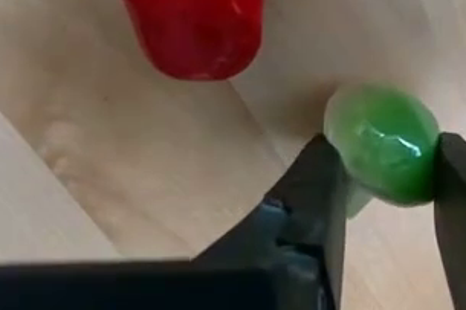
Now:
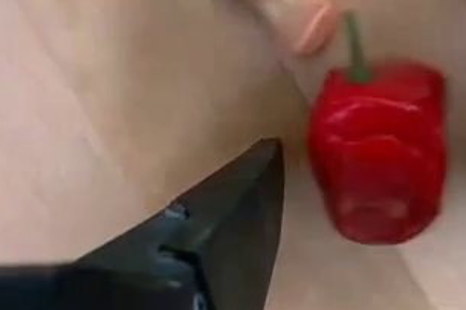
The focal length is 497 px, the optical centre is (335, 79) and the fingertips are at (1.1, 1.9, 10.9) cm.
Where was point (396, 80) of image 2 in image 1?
out of view
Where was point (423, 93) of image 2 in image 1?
out of view
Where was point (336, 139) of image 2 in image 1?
out of view
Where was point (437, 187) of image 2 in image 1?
[257, 27]
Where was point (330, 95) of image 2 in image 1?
out of view
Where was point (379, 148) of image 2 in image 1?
out of view
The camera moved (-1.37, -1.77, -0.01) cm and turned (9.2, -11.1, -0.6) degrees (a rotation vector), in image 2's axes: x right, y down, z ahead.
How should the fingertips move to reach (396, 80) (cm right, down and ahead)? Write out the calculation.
In image 1: out of view, so can't triangulate
Depth by eye ≈ 10.3 cm
Right of the camera = (x - centre x) × depth / focal length = (396 - 335) × 10.3 / 497 = 1.3 cm
Down from the camera = (y - centre y) × depth / focal length = (80 - 79) × 10.3 / 497 = 0.0 cm
From the fingertips = (right, down, depth) - fingertips = (1.3, 0.0, 10.3) - (1.1, 1.9, 10.9) = (0.2, -1.9, -0.6) cm
Would the fingertips close on that exact spot? no
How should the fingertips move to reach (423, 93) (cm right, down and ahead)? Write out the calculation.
In image 1: out of view, so can't triangulate
Depth by eye ≈ 9.9 cm
Right of the camera = (x - centre x) × depth / focal length = (423 - 335) × 9.9 / 497 = 1.8 cm
Down from the camera = (y - centre y) × depth / focal length = (93 - 79) × 9.9 / 497 = 0.3 cm
From the fingertips = (right, down, depth) - fingertips = (1.8, 0.3, 9.9) - (1.1, 1.9, 10.9) = (0.7, -1.6, -1.0) cm
Would the fingertips close on that exact spot? no
